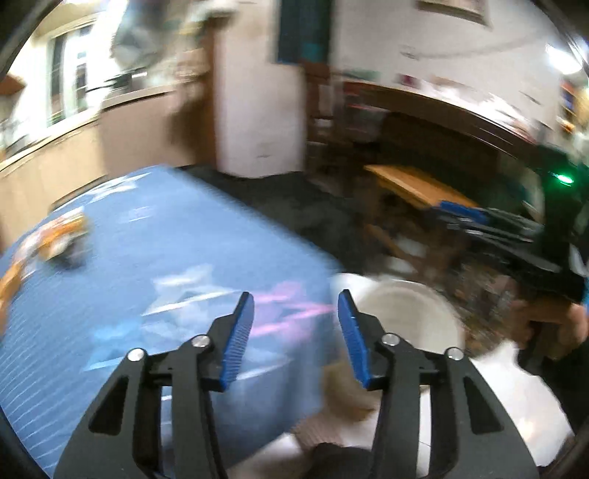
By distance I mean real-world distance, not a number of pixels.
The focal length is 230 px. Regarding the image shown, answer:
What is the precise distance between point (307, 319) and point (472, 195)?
0.829m

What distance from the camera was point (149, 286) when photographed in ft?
0.620

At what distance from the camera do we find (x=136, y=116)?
2.679 ft

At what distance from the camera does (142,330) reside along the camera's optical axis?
15.0 centimetres

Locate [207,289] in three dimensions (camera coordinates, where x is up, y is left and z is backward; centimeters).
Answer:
(-4.3, 8.3, -19.6)

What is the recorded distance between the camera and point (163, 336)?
151 millimetres

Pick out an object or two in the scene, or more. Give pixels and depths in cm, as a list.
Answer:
- blue-clothed table (147, 258): 22.0 cm
- white trash bucket (405, 313): 49.3 cm

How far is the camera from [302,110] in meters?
1.379

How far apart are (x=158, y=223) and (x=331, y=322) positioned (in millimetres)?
262

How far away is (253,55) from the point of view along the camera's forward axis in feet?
2.893

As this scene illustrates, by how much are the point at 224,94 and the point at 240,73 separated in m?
0.163

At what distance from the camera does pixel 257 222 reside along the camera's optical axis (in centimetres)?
29.1

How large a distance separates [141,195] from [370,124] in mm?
1632

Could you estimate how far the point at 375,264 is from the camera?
100.2 centimetres

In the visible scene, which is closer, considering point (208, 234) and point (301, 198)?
point (208, 234)

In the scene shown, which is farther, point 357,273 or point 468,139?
point 357,273

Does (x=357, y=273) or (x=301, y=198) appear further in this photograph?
(x=301, y=198)

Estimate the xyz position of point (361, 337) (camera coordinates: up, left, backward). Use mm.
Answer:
(-37, -25, -81)
